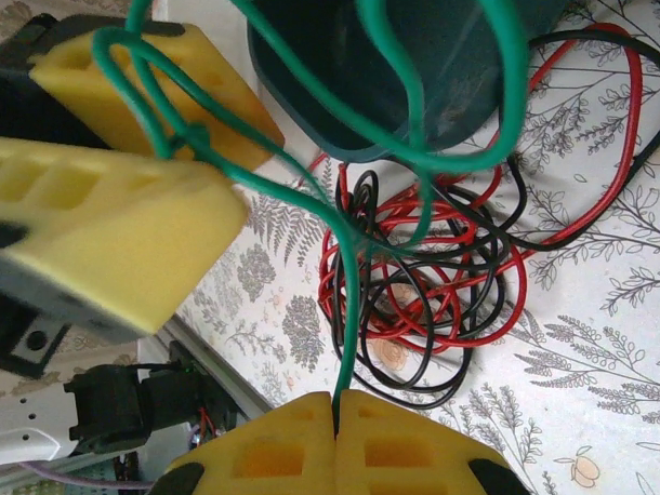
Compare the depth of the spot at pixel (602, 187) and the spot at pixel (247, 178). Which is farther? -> the spot at pixel (602, 187)
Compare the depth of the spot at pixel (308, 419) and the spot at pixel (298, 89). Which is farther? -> the spot at pixel (298, 89)
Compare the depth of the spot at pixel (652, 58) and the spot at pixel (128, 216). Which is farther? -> the spot at pixel (652, 58)
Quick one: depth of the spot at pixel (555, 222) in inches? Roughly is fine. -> Its depth is about 7 in.
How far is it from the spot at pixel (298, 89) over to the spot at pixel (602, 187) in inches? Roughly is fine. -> My estimate is 6 in.
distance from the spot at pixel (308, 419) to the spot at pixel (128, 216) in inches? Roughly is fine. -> Straight line: 2 in.
